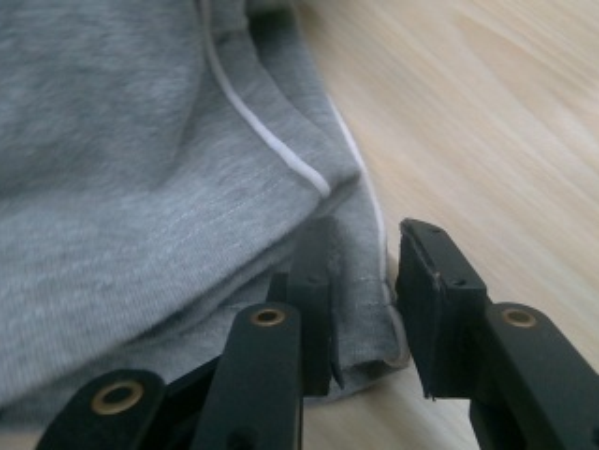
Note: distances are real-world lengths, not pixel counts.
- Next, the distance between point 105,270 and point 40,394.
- Approximately 1.1 inches.
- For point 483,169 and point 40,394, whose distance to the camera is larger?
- Point 483,169.
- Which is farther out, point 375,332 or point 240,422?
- Point 375,332.
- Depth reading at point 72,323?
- Approximately 3.7 inches.
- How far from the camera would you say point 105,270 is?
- Approximately 3.9 inches.
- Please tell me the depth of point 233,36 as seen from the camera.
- Approximately 5.4 inches.
